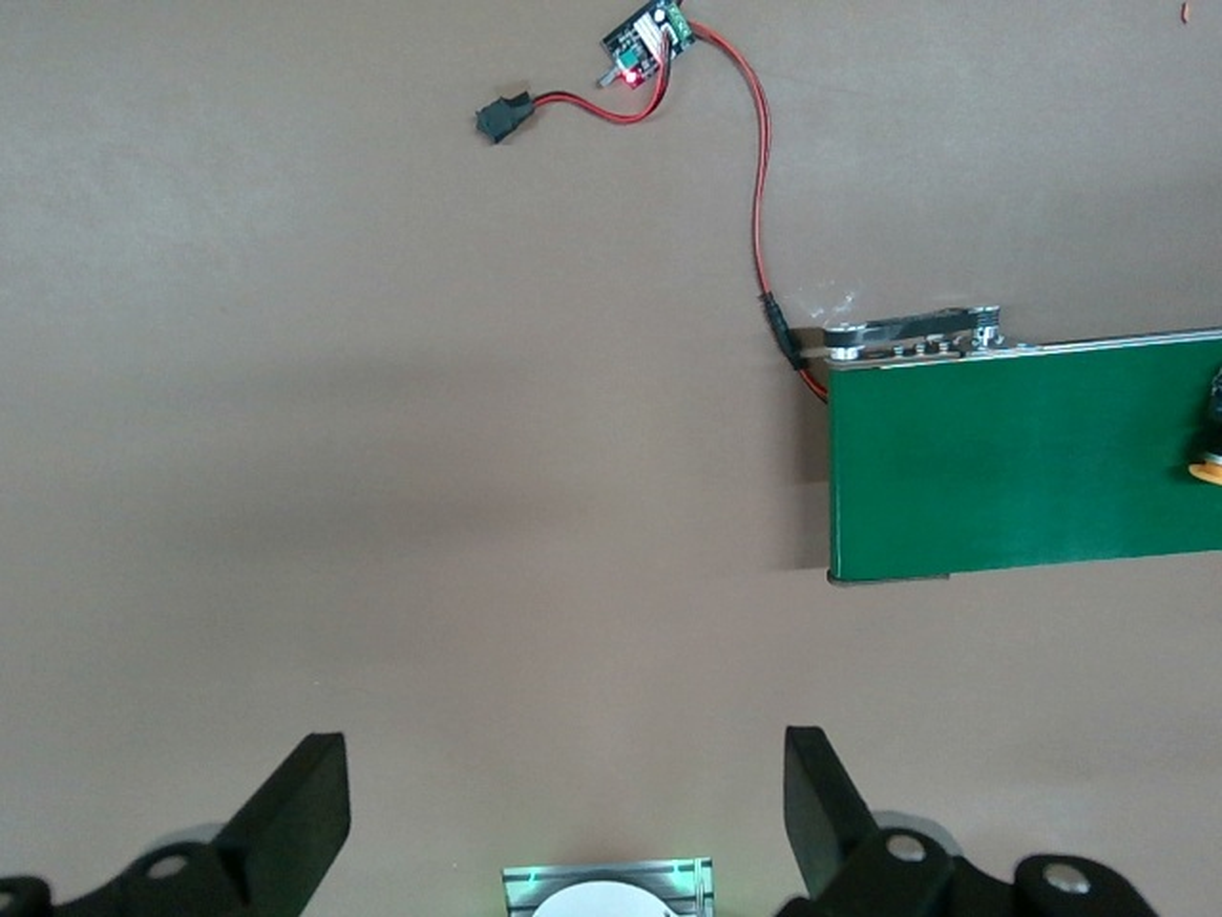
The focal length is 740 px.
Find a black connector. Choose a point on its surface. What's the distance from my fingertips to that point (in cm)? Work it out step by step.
Where the fingertips would meet: pixel (570, 746), depth ≈ 16.4 cm
Black connector: pixel (499, 119), depth ≈ 47.6 cm
Forward = object depth - fingertip depth = 47.6 - 16.4 = 31.2 cm
Right of the fingertips ≈ -6.6 cm
Down from the fingertips ≈ -28.7 cm
Total distance = √(forward² + right² + down²) = √(31.2² + (-6.6)² + (-28.7)²) = 42.9 cm
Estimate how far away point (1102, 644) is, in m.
0.607
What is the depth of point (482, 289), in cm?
52.2
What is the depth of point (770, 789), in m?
0.658
